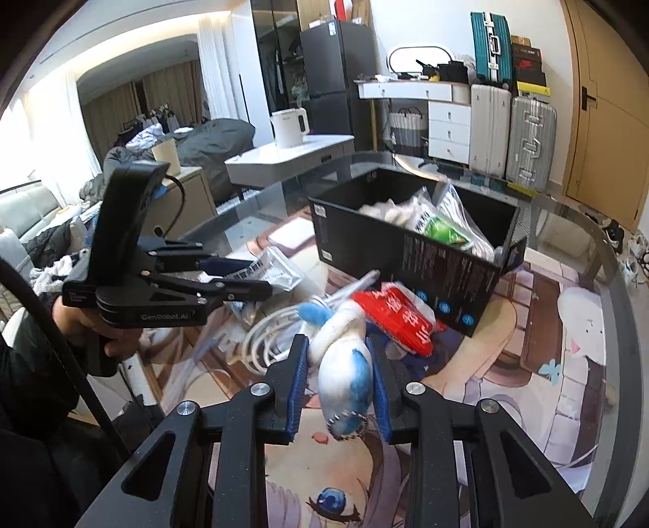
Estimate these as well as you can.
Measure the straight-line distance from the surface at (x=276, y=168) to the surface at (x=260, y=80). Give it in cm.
241.1 cm
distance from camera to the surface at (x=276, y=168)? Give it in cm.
102.8 cm
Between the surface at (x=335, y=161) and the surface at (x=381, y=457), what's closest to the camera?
The surface at (x=381, y=457)
